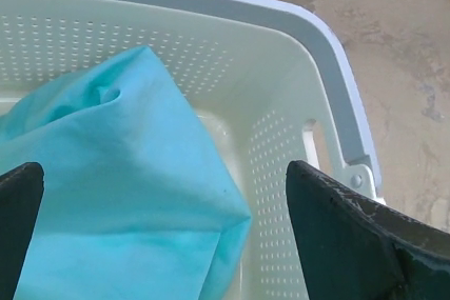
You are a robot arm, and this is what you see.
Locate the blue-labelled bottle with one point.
There isn't a blue-labelled bottle in this view.
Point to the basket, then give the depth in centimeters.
(339, 82), 29.4 cm
